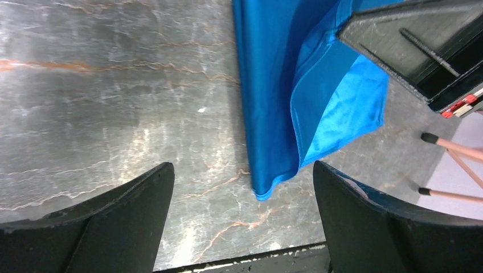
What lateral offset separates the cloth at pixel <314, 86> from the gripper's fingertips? right: 6.8 cm
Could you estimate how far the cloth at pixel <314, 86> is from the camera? ~23.3 cm
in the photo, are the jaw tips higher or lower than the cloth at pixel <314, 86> lower
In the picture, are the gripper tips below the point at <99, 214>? no
